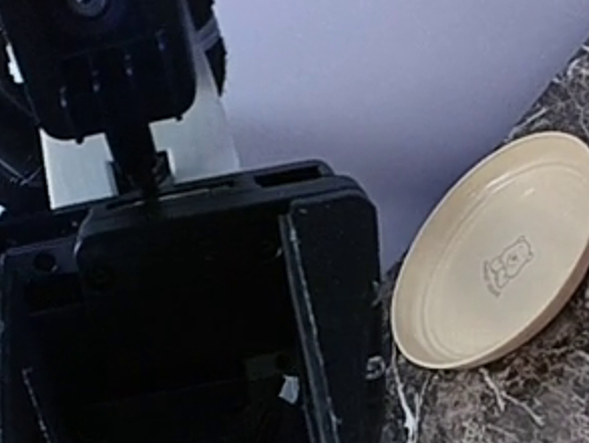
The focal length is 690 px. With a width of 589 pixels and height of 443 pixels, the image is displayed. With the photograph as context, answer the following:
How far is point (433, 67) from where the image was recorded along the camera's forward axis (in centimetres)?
62.5

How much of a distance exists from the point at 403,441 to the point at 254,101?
327mm

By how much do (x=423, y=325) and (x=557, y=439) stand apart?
17.3cm

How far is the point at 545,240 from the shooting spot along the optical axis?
46.0 cm

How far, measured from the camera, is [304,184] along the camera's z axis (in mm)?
173

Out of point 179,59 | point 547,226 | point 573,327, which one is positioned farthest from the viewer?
point 547,226

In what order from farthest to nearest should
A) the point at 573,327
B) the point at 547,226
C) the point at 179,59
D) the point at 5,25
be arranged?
the point at 547,226 → the point at 573,327 → the point at 179,59 → the point at 5,25

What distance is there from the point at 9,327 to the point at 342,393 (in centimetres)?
7.2

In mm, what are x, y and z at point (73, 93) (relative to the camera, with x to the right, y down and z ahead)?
(-48, -28, 144)

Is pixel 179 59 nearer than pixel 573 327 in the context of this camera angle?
Yes

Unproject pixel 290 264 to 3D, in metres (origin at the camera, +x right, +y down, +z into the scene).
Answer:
(-0.001, 0.009, 0.148)

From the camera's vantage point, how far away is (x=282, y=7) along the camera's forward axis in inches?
23.39

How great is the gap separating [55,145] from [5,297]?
0.09 meters

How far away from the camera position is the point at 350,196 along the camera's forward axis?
161mm

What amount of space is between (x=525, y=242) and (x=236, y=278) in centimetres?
35.7

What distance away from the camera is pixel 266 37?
603 millimetres

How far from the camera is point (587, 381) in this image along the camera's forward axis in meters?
0.36

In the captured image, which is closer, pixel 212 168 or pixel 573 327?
pixel 212 168

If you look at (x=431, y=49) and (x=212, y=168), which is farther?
(x=431, y=49)

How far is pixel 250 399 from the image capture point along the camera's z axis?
0.18m

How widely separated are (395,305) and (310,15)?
26.5 centimetres

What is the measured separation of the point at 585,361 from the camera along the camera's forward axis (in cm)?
37.2

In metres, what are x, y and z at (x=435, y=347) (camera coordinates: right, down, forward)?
(0.103, 0.091, 0.490)
